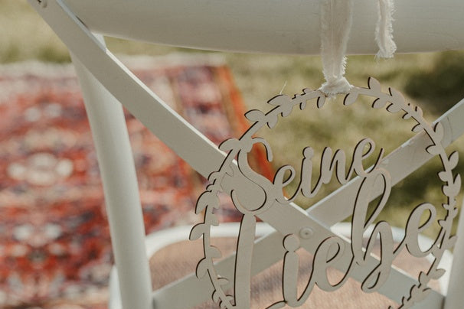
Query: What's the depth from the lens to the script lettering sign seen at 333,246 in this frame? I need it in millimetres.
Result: Looks like 1297 millimetres.
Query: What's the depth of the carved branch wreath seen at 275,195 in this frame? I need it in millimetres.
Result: Roughly 1238 millimetres.
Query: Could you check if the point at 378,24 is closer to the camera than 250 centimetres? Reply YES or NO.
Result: YES
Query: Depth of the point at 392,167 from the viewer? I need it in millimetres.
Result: It's 1260 millimetres away.
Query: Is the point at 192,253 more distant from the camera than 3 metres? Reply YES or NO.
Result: NO
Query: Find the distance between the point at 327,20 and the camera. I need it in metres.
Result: 1.139 metres, roughly.
